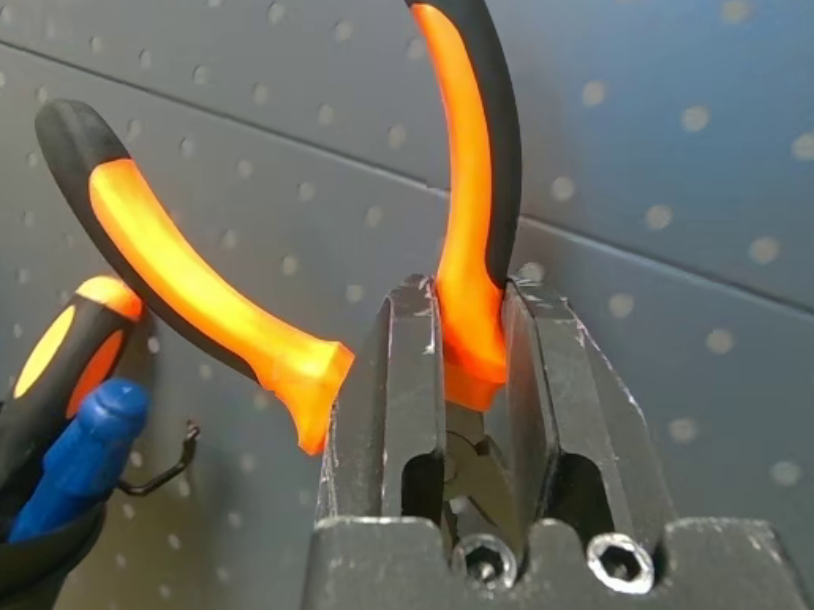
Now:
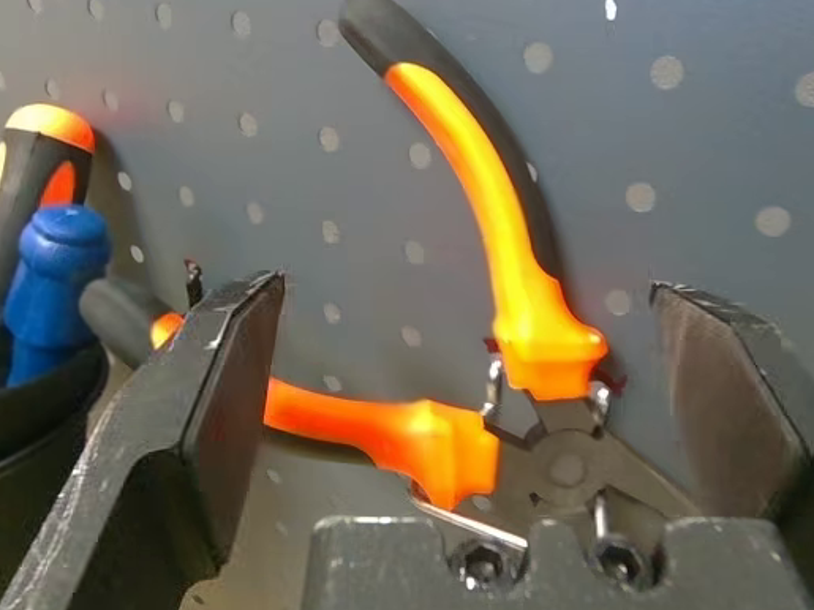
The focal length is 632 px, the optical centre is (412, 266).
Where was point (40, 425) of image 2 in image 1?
[53, 566]
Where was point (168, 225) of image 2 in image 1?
[181, 389]
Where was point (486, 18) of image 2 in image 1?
hidden
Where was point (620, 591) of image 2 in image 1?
on the gripper
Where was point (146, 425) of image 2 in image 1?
on the gripper
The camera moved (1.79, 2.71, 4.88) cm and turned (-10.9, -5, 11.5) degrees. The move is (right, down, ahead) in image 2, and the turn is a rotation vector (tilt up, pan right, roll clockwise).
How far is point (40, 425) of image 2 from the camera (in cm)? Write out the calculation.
Match in image 1: (53, 566)
Lens distortion: small
Without the rotation = (53, 566) rotated by (10.9, 5, -11.5) degrees = (193, 473)
Shift in x = 193 - 40 = 153 px
Pixels from centre = 193 - 412 = -219 px
Depth = (focal length * move right - pixels from centre * move ahead) / shift = (632 * 1.79 - (-219) * 4.88) / 153 = (1131.28 - (-1068.72)) / 153 = 2200 / 153 = 14.4 cm
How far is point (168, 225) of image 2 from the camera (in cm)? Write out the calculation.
Match in image 1: (181, 389)
Lens distortion: small
Without the rotation = (181, 389) rotated by (10.9, 5, -11.5) degrees = (262, 302)
Shift in x = 262 - 168 = 94 px
Pixels from centre = 262 - 412 = -150 px
Depth = (focal length * move right - pixels from centre * move ahead) / shift = (632 * 1.79 - (-150) * 4.88) / 94 = (1131.28 - (-732)) / 94 = 1863.28 / 94 = 19.8 cm
